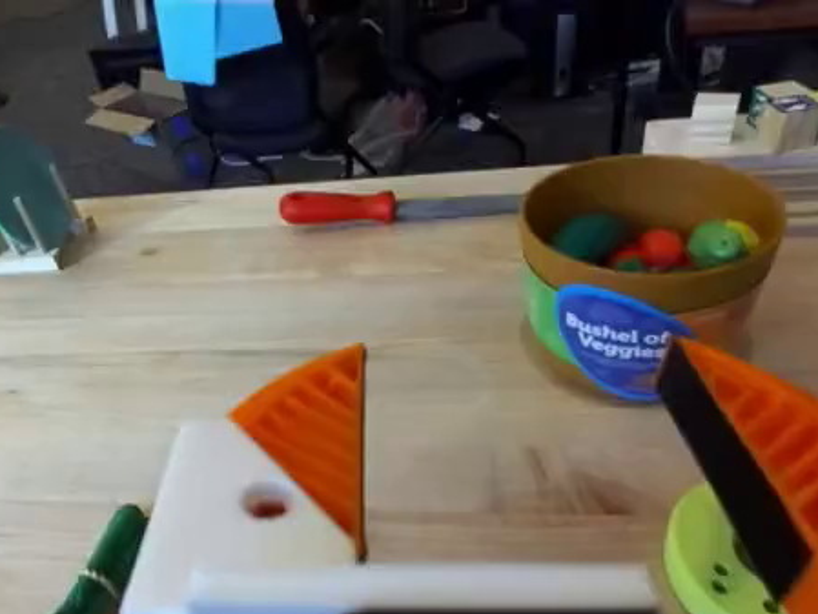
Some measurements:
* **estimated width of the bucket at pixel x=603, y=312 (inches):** 4.9
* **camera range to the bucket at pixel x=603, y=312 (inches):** 13.6
